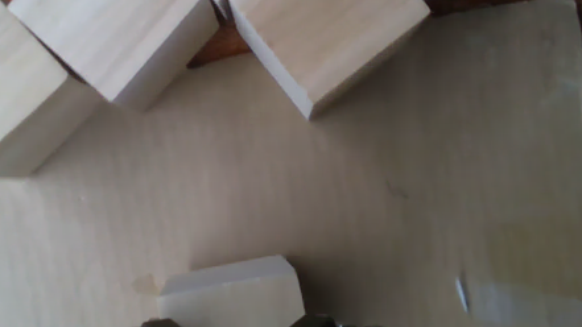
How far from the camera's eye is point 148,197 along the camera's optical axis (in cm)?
30.4

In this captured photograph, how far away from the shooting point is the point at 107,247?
30.4cm

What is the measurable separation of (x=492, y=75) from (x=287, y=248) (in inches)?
5.34

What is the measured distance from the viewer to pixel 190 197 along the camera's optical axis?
305mm

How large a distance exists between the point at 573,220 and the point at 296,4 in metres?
0.184

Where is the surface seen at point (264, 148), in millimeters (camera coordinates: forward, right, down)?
(305, -14, -8)

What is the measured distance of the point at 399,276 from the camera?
31.2 cm

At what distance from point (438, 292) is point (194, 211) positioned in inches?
5.21

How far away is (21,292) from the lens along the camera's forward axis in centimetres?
30.4

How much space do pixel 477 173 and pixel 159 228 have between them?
16.5 centimetres

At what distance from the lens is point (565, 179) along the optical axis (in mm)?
315

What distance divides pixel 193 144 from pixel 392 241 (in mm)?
114

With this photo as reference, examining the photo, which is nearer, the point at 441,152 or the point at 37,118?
the point at 37,118

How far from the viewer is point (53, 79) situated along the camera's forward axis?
0.790 feet

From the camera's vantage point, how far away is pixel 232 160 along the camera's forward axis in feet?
1.001

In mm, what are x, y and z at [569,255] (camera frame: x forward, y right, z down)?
(317, 142, 47)

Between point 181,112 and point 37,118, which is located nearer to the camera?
point 37,118

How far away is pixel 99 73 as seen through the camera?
0.242 m

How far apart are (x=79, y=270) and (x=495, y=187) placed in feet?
0.715

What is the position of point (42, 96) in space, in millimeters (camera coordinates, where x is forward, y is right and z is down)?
(240, -103, -28)
